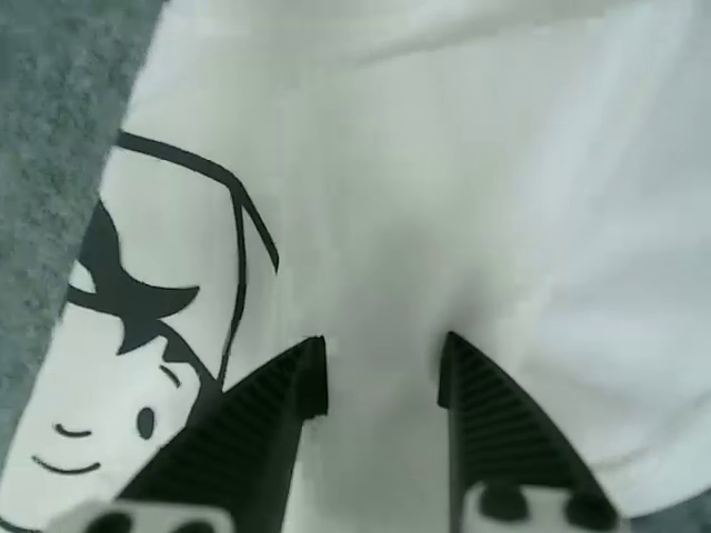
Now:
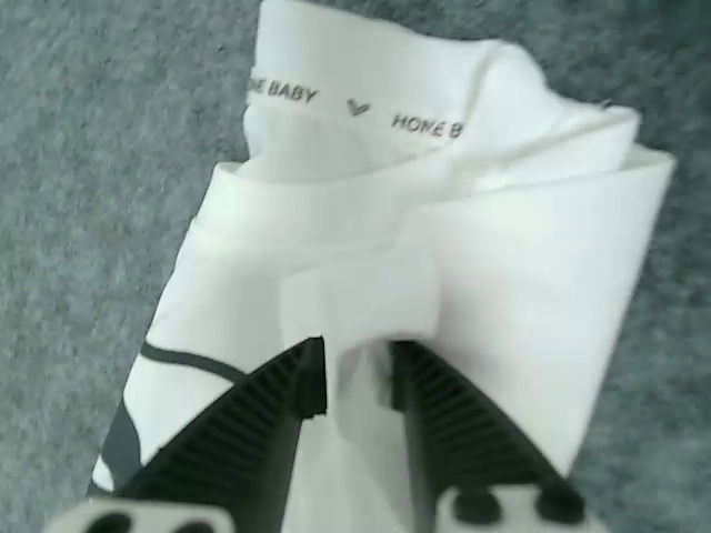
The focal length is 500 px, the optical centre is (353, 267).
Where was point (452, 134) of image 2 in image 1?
out of view
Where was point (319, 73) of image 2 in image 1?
out of view
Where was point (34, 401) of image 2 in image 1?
[79, 188]
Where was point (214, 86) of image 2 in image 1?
out of view
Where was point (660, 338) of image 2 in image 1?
out of view
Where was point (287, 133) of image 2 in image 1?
out of view
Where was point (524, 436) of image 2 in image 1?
on the gripper
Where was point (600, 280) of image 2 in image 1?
out of view
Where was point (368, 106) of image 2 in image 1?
out of view
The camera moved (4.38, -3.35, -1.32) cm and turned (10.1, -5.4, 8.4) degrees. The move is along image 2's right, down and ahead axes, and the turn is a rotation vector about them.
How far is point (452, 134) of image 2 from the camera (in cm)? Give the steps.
Match in image 1: out of view, so can't triangulate
Depth by eye ≈ 13.0 cm
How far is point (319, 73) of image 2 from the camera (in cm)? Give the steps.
Match in image 1: out of view, so can't triangulate
Depth by eye ≈ 13.2 cm
